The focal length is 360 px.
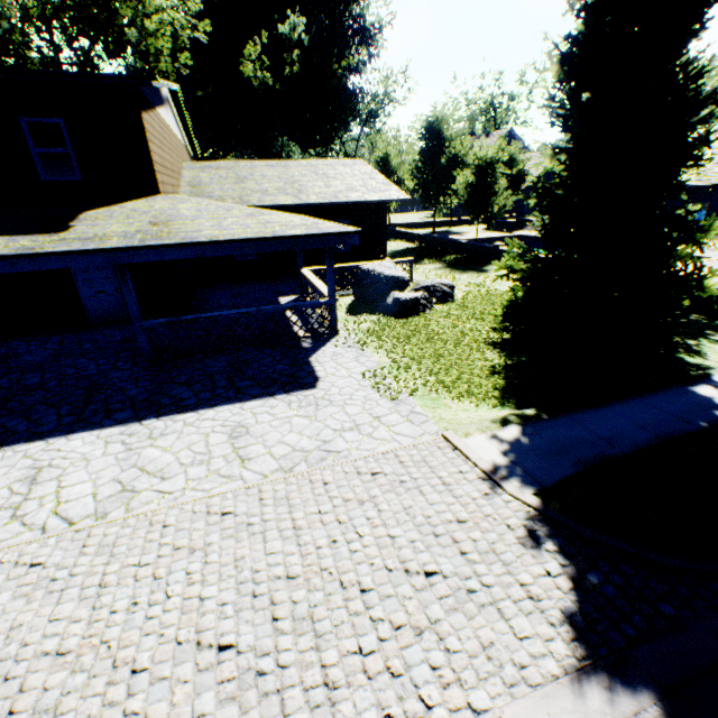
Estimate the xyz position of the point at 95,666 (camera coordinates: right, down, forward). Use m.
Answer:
(-2.34, 2.74, 3.19)

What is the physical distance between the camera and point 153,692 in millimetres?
3016

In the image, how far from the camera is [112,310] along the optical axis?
1260 centimetres

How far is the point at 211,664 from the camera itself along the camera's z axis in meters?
3.18

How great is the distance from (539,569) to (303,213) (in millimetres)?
17675

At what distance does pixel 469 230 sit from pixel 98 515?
1483 inches

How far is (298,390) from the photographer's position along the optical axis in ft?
25.4

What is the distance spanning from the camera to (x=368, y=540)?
4.28 metres

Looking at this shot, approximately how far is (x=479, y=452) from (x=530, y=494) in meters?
0.96

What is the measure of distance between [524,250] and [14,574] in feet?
36.0

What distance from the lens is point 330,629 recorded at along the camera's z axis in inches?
135

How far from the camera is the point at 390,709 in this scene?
9.49 feet

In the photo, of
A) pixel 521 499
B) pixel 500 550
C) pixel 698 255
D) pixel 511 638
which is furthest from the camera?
pixel 698 255

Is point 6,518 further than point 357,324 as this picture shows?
No

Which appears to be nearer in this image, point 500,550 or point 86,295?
point 500,550

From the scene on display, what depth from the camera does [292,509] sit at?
15.7 ft

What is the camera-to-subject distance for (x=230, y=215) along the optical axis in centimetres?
984

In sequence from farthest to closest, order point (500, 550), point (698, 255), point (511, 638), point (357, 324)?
1. point (698, 255)
2. point (357, 324)
3. point (500, 550)
4. point (511, 638)

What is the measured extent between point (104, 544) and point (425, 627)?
389 cm

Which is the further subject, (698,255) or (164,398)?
(698,255)

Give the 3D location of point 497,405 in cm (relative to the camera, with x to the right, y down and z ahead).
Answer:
(265, 89, 688)

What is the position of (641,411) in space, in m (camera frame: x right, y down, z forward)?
(5.06, 0.93, 6.43)

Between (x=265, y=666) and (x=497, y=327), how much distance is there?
9754 mm
